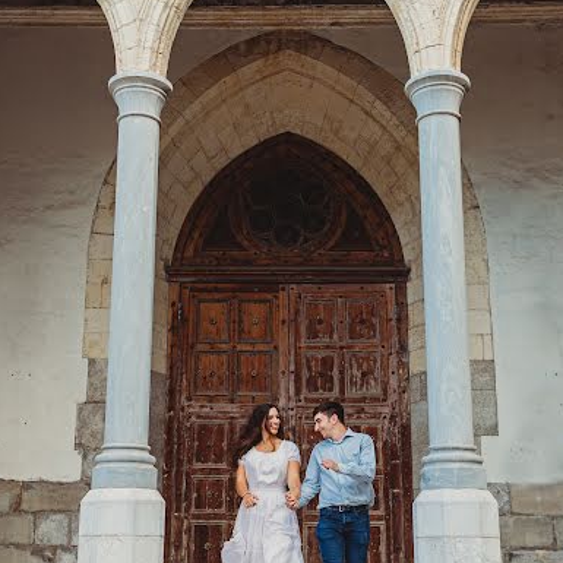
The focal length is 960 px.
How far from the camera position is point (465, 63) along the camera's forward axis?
339 inches

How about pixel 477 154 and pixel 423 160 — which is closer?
pixel 423 160

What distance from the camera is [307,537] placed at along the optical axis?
8120mm

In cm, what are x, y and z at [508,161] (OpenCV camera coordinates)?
(197, -104, 835)

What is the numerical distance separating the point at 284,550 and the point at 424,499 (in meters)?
0.90

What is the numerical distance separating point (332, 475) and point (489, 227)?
3412mm

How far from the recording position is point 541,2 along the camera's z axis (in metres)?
8.56

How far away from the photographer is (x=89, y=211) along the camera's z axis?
8.29 m

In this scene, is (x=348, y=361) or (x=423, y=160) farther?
(x=348, y=361)

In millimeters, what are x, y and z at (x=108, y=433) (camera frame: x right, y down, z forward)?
(-1009, 890, 5603)

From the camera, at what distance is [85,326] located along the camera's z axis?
804 centimetres

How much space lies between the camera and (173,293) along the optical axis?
8685 mm

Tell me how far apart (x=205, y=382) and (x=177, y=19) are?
11.1ft

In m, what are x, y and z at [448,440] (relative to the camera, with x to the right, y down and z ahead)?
(0.97, 0.93, 5.56)

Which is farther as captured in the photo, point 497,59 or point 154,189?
point 497,59

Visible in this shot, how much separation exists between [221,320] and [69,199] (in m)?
1.70

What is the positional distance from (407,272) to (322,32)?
2273 mm

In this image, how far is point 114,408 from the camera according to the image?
5.63 m

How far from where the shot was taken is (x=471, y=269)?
809 cm

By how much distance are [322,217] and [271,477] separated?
3674 millimetres

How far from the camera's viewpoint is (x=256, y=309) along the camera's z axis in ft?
28.5
